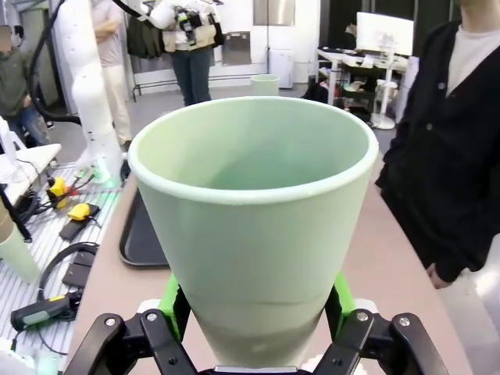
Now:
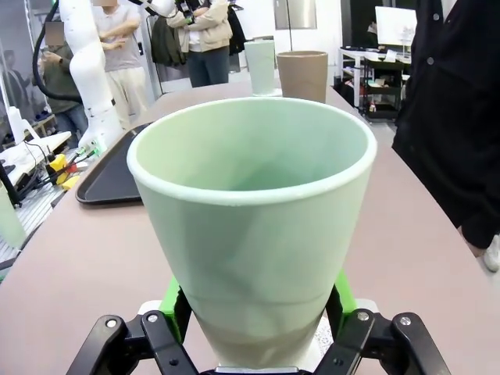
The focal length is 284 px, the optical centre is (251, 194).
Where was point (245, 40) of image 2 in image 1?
[223, 35]
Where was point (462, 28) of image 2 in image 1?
[464, 108]
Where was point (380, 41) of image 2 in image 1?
[358, 46]
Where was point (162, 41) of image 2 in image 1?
[139, 33]
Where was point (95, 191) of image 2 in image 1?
[134, 250]
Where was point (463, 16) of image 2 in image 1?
[468, 98]
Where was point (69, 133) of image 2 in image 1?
[58, 146]
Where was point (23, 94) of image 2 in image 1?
out of view
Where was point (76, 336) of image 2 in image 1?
out of view
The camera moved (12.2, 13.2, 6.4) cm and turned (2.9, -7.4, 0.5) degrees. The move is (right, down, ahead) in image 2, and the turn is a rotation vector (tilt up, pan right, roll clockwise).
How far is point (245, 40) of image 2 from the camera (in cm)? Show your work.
Same point in image 1: (223, 35)
Lens distortion: too large to triangulate
Estimated depth ~ 369.6 cm
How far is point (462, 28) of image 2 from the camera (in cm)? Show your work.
Same point in image 1: (464, 108)
Lens distortion: too large to triangulate
Estimated depth ~ 33.2 cm
